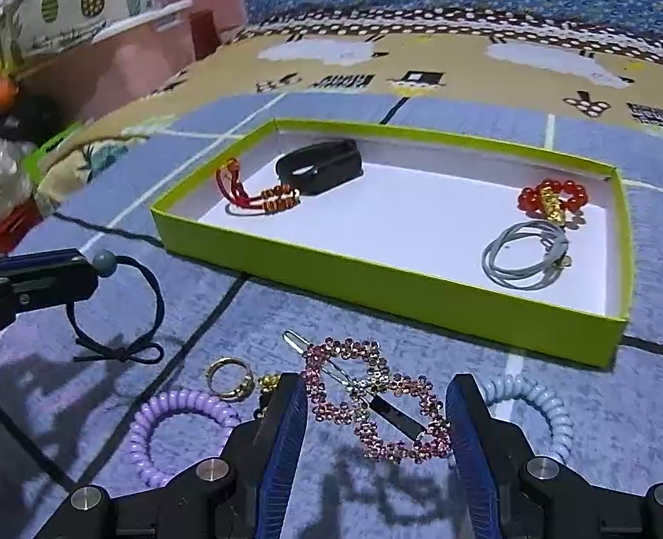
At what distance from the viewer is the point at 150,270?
0.274 metres

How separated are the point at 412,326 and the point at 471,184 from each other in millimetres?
140

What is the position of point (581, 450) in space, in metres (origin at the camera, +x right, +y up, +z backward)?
(0.100, -0.074, -0.143)

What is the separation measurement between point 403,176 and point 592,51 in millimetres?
971

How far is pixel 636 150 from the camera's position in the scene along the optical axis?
0.315 m

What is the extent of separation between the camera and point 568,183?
0.839 ft

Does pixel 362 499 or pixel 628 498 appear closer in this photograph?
pixel 628 498

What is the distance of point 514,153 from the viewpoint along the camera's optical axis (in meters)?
0.279

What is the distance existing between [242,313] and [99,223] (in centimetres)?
19.3

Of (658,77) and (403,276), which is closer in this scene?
(403,276)

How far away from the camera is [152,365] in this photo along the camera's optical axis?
0.689 ft

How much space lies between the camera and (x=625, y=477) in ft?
0.421

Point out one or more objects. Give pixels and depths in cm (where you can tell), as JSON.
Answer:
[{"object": "pink rhinestone clip", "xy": [376, 401], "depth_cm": 12.1}, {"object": "lime-green tray", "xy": [376, 275], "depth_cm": 20.0}, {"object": "pale blue coil", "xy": [546, 404], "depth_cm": 15.8}, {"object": "black cord", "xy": [144, 312]}, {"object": "lilac coil", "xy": [165, 432], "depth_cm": 17.9}]

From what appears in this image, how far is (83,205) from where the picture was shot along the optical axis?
36.4cm

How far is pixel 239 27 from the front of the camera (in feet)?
4.666

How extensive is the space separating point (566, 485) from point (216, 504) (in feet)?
0.216

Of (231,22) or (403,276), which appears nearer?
(403,276)

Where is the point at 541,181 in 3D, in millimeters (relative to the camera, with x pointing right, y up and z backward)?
(147, 63, -277)
